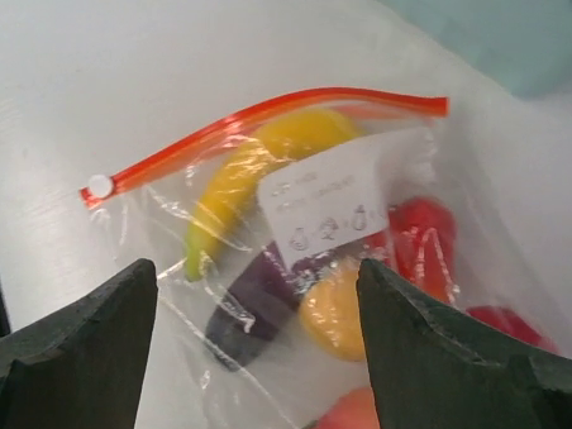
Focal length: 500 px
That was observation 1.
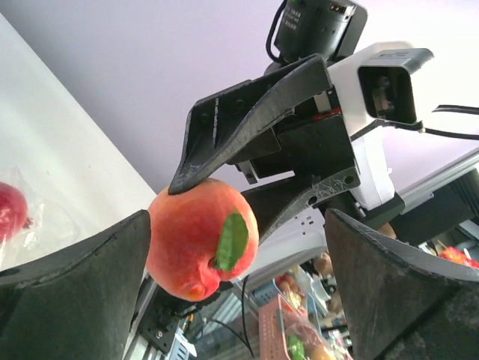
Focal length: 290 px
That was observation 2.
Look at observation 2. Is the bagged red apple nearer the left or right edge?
left
